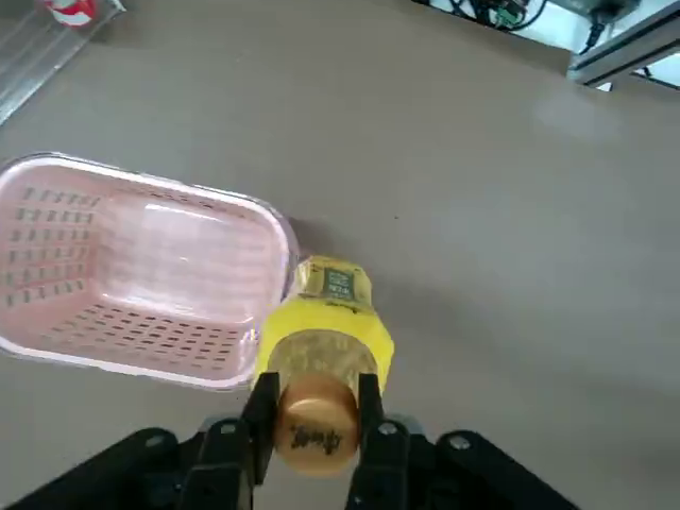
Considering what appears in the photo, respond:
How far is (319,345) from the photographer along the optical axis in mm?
166

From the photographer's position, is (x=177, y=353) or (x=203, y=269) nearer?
(x=177, y=353)

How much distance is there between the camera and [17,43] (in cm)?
51.7

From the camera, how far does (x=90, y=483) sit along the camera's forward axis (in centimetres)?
8.8

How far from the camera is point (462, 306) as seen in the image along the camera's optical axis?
2.029 feet

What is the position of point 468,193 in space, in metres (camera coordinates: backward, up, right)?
(-0.604, 0.098, 0.185)

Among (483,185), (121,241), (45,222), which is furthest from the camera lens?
(483,185)

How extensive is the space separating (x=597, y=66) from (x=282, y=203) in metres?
0.471

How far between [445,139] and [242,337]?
0.395 m

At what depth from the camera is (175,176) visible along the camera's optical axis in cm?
55.9

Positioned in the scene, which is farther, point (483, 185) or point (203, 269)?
point (483, 185)

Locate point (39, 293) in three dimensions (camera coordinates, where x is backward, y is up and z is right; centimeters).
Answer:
(-45.8, -3.7, -33.9)

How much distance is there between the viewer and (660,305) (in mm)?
655

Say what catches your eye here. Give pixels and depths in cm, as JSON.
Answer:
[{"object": "yellow drink", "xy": [328, 334], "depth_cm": 17.4}]

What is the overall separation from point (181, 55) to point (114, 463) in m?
0.575

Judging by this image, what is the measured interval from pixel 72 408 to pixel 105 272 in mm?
199

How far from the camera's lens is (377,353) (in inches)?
7.23

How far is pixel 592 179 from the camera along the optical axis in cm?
62.2
